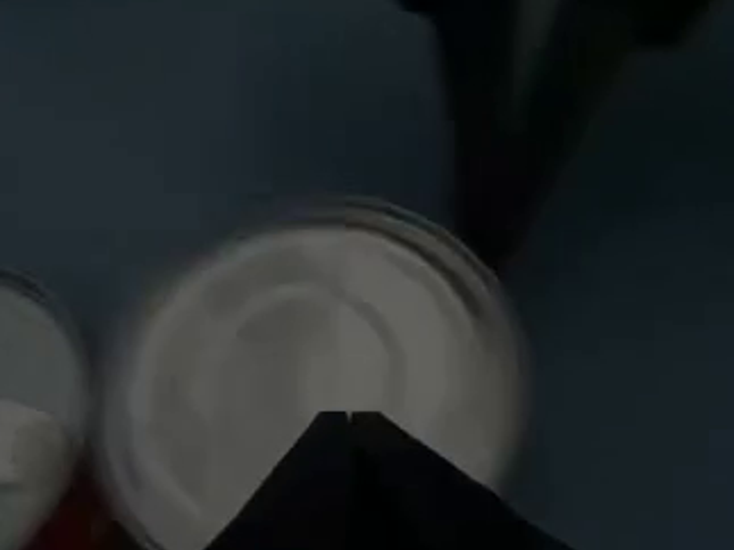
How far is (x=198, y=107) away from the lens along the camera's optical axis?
24.3 centimetres

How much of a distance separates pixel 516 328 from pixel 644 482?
4.4cm

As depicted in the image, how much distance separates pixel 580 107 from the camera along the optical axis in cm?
15.9

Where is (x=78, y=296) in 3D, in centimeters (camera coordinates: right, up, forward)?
(-8.2, -0.6, 20.3)

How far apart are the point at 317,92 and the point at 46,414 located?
0.451 ft

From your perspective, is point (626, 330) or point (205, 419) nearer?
point (205, 419)

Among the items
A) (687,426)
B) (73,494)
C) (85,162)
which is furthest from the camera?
(85,162)

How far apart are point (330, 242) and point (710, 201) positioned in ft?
0.326

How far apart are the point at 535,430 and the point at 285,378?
0.189 ft

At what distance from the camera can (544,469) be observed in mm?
161

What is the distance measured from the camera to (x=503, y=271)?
0.191 m

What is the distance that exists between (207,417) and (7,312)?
0.059 meters

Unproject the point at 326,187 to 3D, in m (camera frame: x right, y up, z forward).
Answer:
(-0.012, 0.025, 0.216)

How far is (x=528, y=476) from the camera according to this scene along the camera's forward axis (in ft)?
0.524

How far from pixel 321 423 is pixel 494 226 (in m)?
0.078

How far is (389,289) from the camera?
0.513ft

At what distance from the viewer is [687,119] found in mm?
213

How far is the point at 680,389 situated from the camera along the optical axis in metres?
0.168

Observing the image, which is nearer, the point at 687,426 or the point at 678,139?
the point at 687,426

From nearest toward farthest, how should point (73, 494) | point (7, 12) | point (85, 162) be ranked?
point (73, 494) → point (85, 162) → point (7, 12)

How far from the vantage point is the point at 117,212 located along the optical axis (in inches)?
8.66

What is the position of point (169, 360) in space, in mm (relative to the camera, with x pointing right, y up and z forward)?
(-42, -18, 152)

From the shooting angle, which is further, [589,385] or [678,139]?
[678,139]
